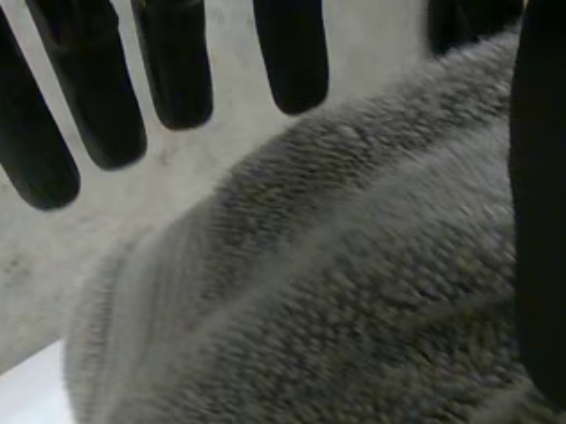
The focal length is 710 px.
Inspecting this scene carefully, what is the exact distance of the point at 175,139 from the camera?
767 mm

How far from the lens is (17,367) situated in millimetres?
584

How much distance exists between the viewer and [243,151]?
0.836m

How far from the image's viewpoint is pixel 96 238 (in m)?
0.676

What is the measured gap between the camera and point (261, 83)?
87.4 centimetres

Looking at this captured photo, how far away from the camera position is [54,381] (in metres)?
0.521

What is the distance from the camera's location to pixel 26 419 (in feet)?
1.524

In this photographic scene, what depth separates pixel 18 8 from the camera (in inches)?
26.24

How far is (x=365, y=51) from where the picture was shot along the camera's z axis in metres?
1.031
